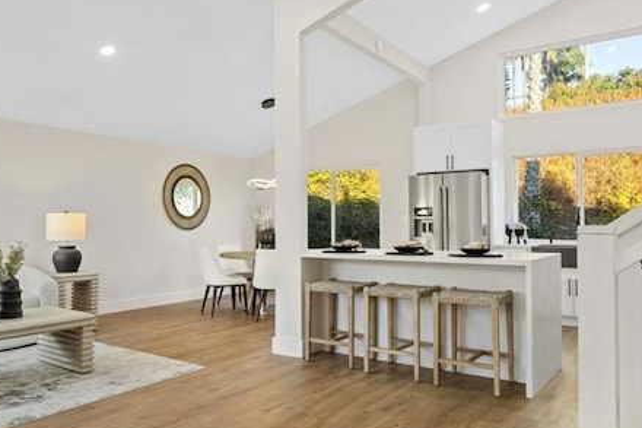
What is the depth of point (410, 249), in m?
4.148
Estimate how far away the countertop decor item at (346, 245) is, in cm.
455.5
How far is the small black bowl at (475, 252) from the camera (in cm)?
380.9
